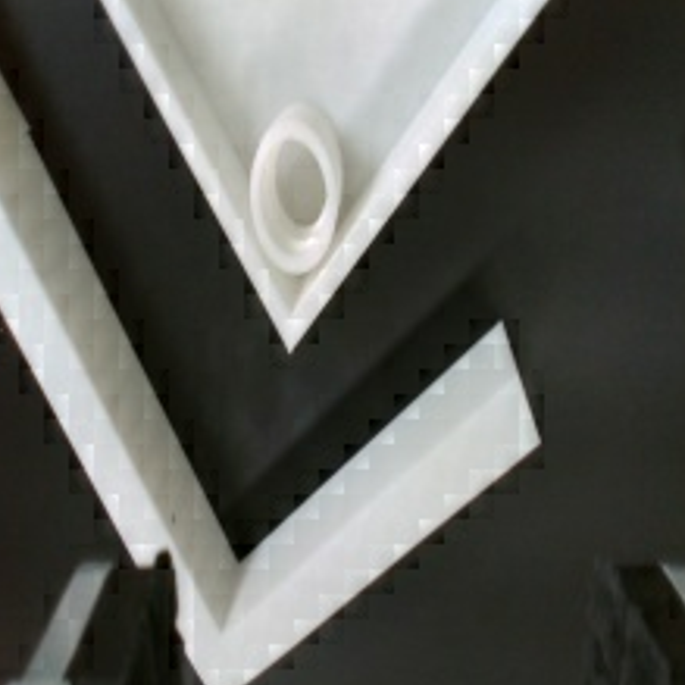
Checking: how far is the round socket at (298,176) from my camera right now? Use millimeters. Just the number. 207
Checking: how far is the spot at pixel (589,448) from my camera right now? Use millimeters. Just the number. 228
Checking: how far is the spot at pixel (295,204) from my camera right now? Use millimeters. Just the number. 210
Checking: how far is the spot at pixel (552,630) from my camera right now? Use millimeters. Just the number. 253
Checking: how far is the spot at pixel (114,179) from my camera right now? Use millimeters. Just the number. 215
